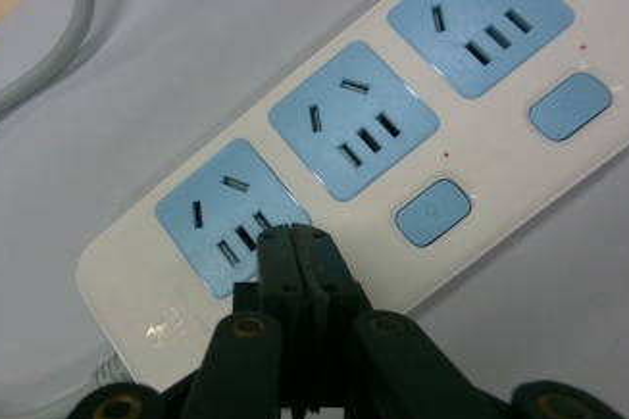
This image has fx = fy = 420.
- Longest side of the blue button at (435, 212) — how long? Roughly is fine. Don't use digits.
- two centimetres
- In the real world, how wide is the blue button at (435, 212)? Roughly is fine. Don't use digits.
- one centimetre
